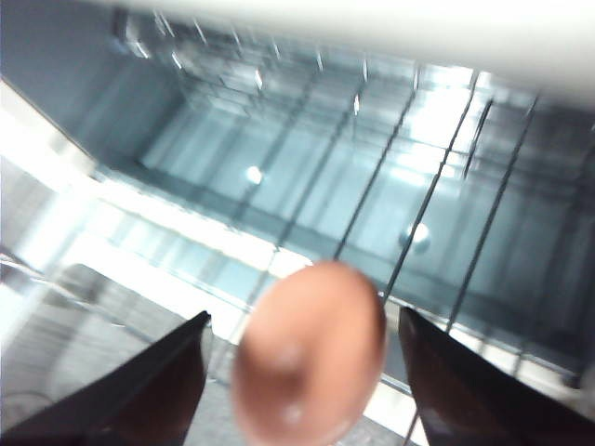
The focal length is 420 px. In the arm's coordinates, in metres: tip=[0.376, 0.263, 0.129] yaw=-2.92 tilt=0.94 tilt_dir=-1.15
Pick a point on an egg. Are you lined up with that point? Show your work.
Egg: pixel (312, 357)
Spot straight below the gripper: (308, 322)
Offset right in the image: about 0.004 m
Offset up in the image: about -0.013 m
Image right, in the arm's axes = (cos(yaw), sin(yaw)) = (cos(-2.92), sin(-2.92)) = (-0.976, -0.220)
Image up, in the arm's axes = (-sin(yaw), cos(yaw)) = (0.220, -0.976)
Move = offset right * image right + offset up * image up = 0.004 * (-0.976, -0.220) + (-0.013) * (0.220, -0.976) = (-0.007, 0.012) m
Goal = tip + move = (0.376, 0.263) + (-0.007, 0.012) = (0.369, 0.275) m
Distance to move = sqrt((-0.007)^2 + 0.012^2) = 0.014 m
Lined up (within 0.02 m)? 0.014 < 0.02, so yes
